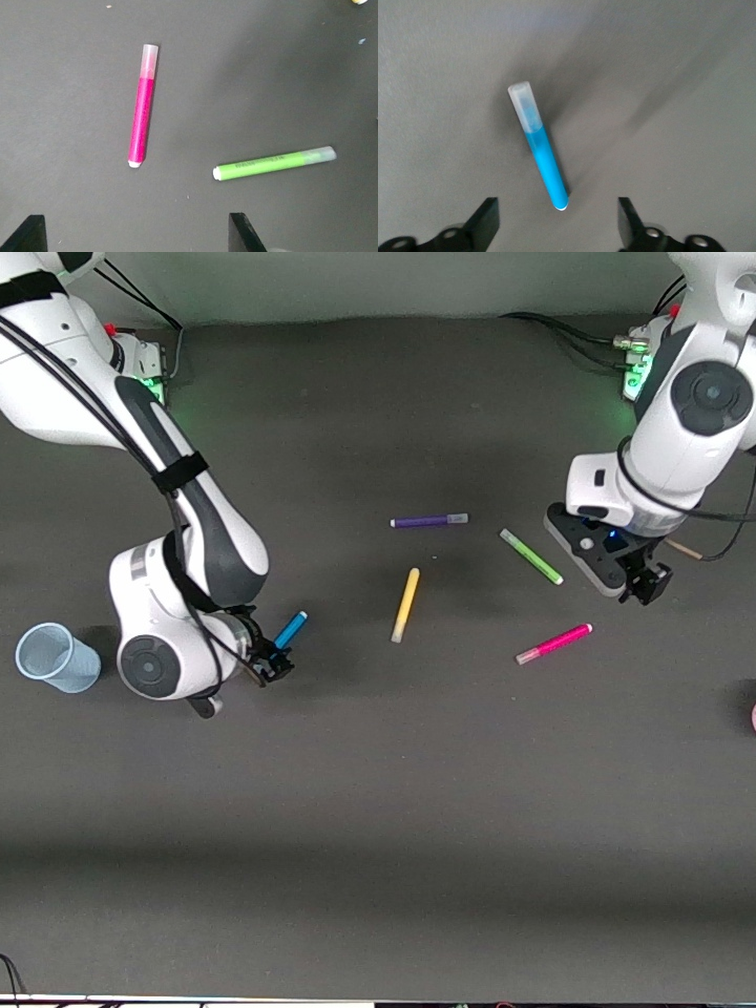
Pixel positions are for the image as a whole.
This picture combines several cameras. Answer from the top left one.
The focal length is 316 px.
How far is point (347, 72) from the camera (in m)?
0.343
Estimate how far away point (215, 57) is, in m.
0.342
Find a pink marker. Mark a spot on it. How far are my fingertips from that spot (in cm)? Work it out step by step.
Where the fingertips would meet: at (138, 234), depth ≈ 16.4 cm
Pink marker: at (143, 106), depth ≈ 34.1 cm
Ahead = object depth - fingertip depth = 34.1 - 16.4 = 17.7 cm
Right of the fingertips ≈ -0.6 cm
Down from the fingertips ≈ -7.3 cm
Straight-line distance = √(ahead² + right² + down²) = √(17.7² + (-0.6)² + (-7.3)²) = 19.2 cm
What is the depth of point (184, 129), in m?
0.352
